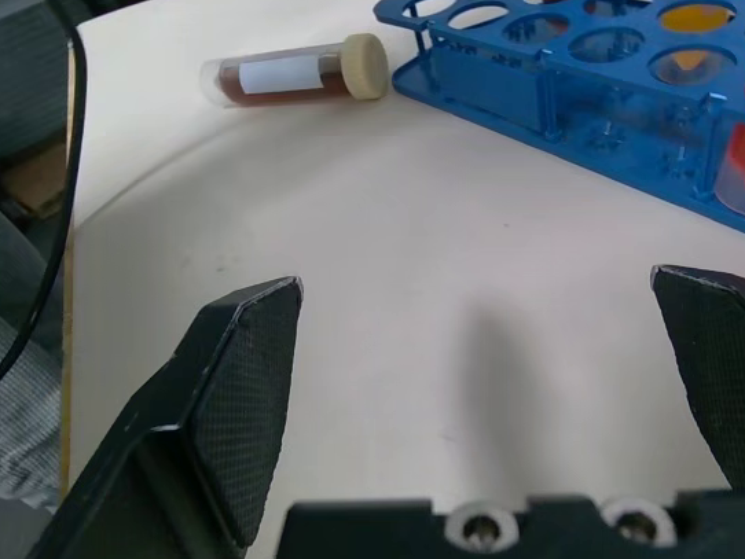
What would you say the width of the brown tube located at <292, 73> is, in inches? ~1.2 inches
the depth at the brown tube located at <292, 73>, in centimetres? ~28.6 centimetres
